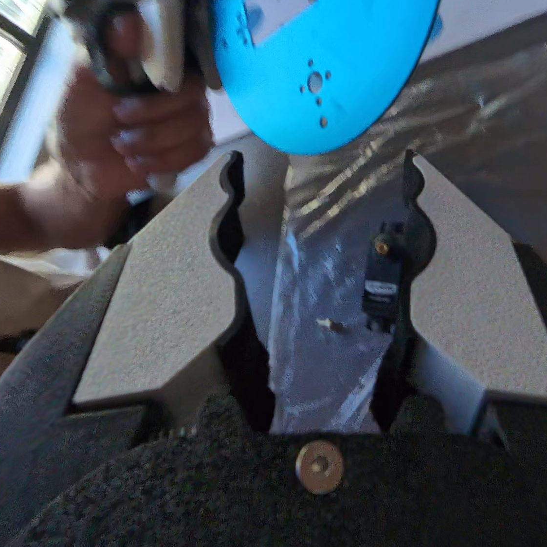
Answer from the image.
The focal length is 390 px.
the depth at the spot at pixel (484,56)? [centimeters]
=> 21.1 centimeters.
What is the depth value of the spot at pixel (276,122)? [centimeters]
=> 15.2 centimeters.
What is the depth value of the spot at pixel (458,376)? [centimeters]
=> 6.5 centimeters.
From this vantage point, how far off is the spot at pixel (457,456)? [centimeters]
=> 5.3 centimeters.
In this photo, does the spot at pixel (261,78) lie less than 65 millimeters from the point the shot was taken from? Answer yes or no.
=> No.
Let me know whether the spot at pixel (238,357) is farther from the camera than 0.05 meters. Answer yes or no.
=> Yes.
